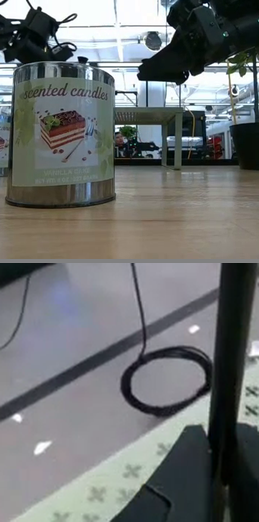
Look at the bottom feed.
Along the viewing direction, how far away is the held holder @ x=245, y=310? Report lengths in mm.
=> 81 millimetres
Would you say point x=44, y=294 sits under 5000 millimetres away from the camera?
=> Yes
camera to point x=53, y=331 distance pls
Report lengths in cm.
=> 189.6 centimetres
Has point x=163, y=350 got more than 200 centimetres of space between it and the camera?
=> No
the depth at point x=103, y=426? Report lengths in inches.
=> 59.0 inches
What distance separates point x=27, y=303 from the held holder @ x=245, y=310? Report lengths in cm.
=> 208.4 centimetres
